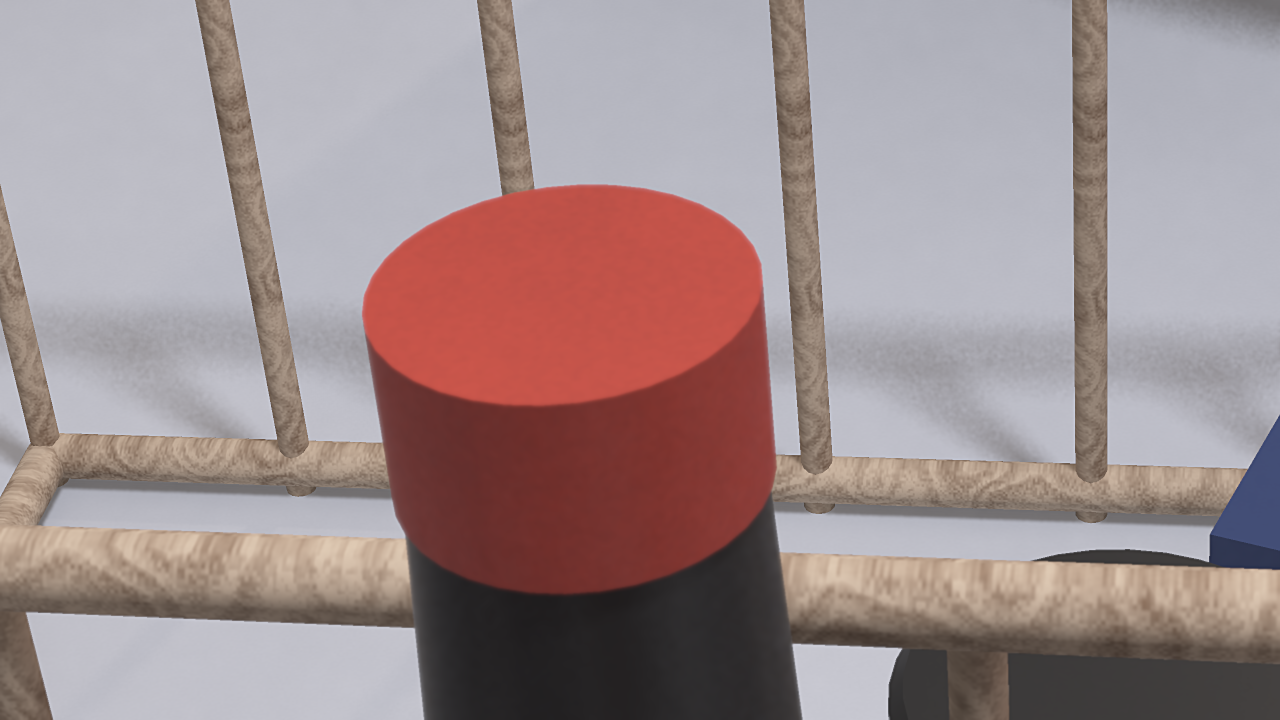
> Depth to the point at (782, 33), please.
The camera sees the point at (782, 33) at a depth of 527 millimeters.
> What distance separates the point at (893, 499) from the camera?
The point at (893, 499) has a depth from the camera of 578 millimeters.
> From the camera, how far is the point at (778, 19)?
The estimated depth of the point at (778, 19) from the camera is 525 millimeters.
> Compute the depth of the point at (1034, 634) in camera coordinates.
In camera coordinates, the point at (1034, 634) has a depth of 296 millimeters.
> Say how far the point at (1034, 634) is from the point at (255, 556).
The segment joining the point at (1034, 634) and the point at (255, 556) has a length of 78 millimeters.
> How far away does the point at (163, 464) sit from the point where this was shot?
The picture puts the point at (163, 464) at a depth of 603 millimeters.
